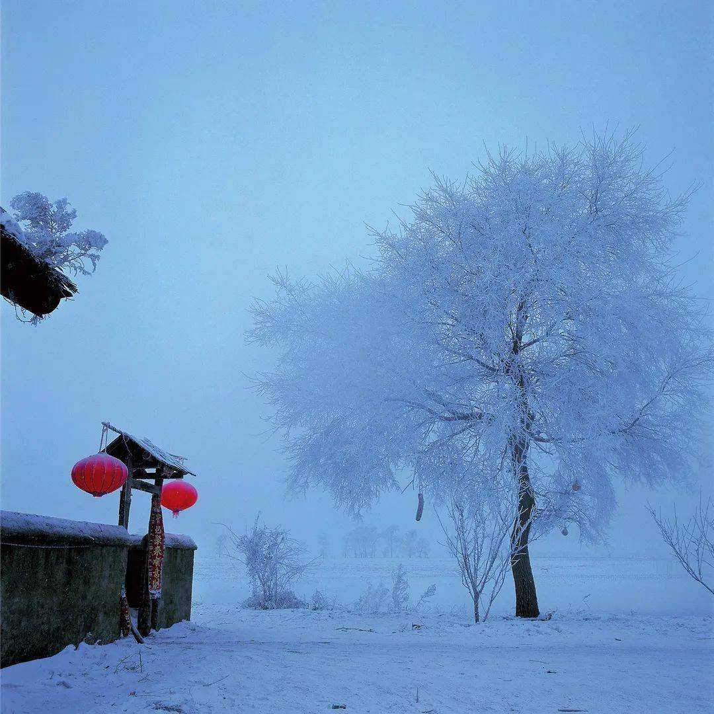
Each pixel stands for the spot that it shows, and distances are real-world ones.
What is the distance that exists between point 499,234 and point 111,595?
9.15 m

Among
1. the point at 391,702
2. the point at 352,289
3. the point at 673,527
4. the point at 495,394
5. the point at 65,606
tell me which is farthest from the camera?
the point at 352,289

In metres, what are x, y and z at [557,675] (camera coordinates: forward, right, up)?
(5.62, 2.13, -3.38)

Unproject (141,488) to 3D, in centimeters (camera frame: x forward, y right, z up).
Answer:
(884, -359, -220)

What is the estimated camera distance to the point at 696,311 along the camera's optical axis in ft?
37.9

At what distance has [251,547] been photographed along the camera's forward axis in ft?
47.2

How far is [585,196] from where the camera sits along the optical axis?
11.8 metres

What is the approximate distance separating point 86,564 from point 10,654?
1.37 metres

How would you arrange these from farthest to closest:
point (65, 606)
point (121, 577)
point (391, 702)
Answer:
1. point (121, 577)
2. point (65, 606)
3. point (391, 702)

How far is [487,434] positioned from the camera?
9.99m

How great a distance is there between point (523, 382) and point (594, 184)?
15.7 feet

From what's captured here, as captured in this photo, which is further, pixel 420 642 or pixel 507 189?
pixel 507 189

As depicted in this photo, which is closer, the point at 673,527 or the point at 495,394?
the point at 673,527

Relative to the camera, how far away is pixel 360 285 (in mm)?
13359

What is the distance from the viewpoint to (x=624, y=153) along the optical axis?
467 inches

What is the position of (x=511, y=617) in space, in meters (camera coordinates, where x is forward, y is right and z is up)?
(10.76, 3.14, -5.29)

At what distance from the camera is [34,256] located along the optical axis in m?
3.96

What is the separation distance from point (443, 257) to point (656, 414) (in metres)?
5.54

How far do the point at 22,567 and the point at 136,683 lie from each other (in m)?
1.47

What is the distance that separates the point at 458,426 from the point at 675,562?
23.5 metres

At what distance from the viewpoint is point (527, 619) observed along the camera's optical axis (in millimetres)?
10219

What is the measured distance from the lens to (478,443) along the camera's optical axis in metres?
11.0
